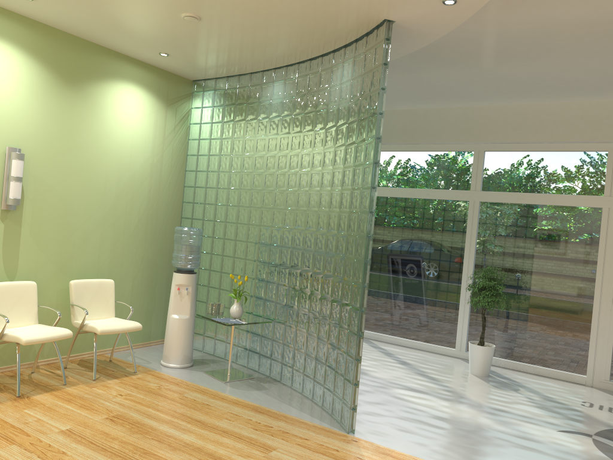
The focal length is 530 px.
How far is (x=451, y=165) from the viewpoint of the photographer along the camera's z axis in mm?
7613

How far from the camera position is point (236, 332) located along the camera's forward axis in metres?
6.09

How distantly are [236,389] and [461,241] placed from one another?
3.95 meters

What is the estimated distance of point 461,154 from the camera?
7.54 m

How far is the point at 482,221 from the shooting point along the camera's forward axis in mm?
7339

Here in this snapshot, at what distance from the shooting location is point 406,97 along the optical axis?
23.6 ft

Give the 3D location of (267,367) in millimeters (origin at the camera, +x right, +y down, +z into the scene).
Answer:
(-413, 1471, 5685)

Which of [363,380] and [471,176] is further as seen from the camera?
[471,176]

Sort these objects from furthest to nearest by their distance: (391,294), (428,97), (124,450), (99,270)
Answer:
(391,294) > (428,97) > (99,270) > (124,450)

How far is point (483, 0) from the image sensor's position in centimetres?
376

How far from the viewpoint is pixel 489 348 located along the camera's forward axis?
648 cm

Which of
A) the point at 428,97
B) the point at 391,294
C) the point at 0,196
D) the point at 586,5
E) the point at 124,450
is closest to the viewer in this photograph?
the point at 124,450

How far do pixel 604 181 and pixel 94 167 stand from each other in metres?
6.02

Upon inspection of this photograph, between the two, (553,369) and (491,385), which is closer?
(491,385)

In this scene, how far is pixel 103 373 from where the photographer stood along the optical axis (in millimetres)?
5279

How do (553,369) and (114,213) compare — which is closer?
(114,213)

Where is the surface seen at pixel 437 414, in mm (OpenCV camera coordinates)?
(1232, 1726, 4977)

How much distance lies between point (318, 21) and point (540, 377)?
17.0 feet

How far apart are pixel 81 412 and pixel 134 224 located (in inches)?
98.0

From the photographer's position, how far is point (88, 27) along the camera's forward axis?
16.8 ft

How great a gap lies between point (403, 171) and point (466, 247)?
1485 millimetres

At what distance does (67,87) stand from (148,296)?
2540 mm

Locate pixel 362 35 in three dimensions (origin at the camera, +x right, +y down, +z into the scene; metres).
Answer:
(0.49, -1.70, 4.64)
